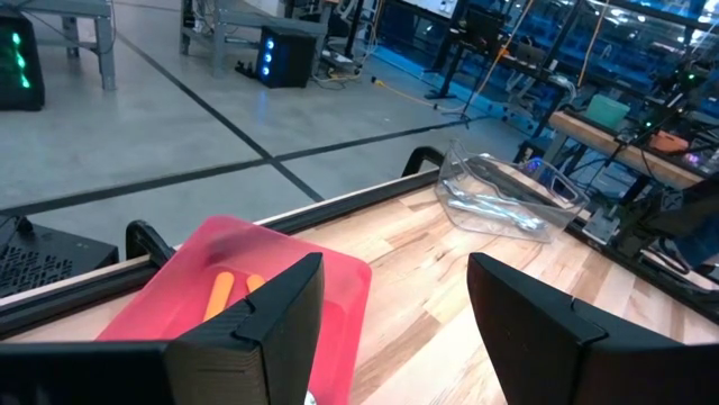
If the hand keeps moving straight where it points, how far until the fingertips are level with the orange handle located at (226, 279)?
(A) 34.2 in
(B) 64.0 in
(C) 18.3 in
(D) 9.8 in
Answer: (D) 9.8 in
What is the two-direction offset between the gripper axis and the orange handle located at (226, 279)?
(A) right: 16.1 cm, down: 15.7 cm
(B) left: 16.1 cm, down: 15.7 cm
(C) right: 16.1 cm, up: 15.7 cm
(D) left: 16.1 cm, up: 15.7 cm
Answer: (B) left: 16.1 cm, down: 15.7 cm
